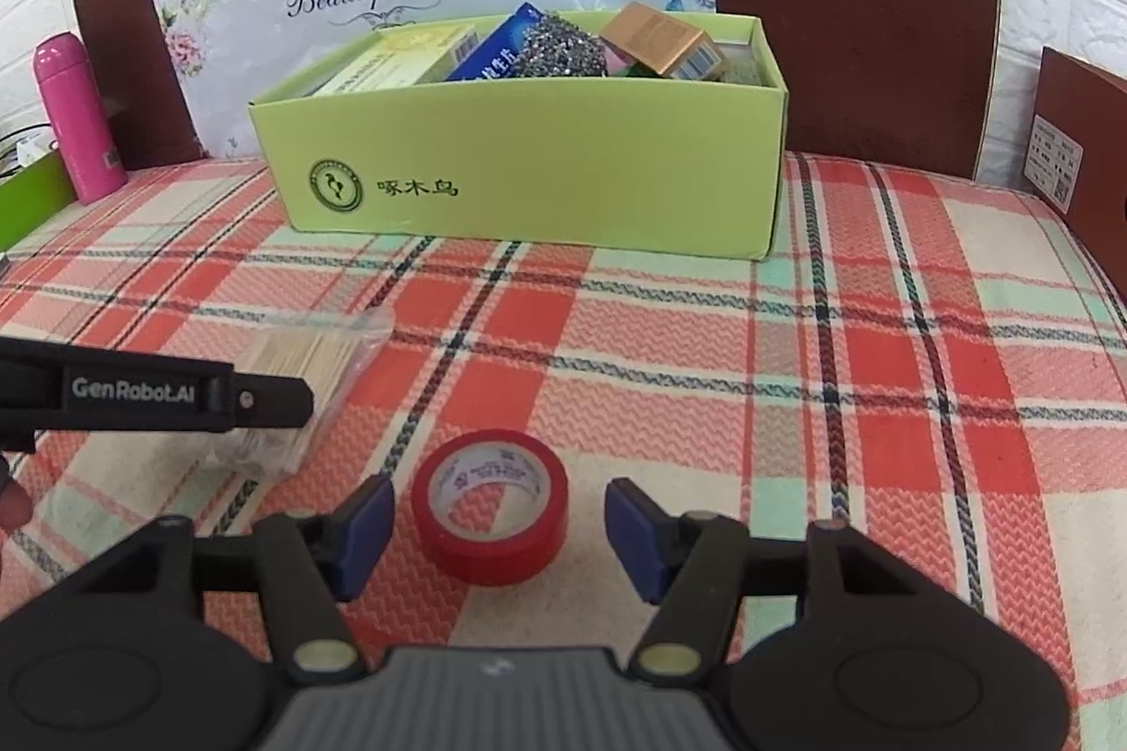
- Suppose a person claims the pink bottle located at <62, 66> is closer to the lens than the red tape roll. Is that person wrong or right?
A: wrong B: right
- A: wrong
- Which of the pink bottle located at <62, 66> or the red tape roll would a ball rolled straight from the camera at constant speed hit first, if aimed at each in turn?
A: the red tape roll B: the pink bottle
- A: the red tape roll
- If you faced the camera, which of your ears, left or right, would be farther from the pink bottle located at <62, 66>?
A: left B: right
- A: left
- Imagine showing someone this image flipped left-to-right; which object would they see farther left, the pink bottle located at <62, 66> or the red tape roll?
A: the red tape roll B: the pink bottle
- A: the red tape roll
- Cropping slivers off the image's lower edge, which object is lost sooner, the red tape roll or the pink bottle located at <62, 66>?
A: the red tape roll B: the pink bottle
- A: the red tape roll
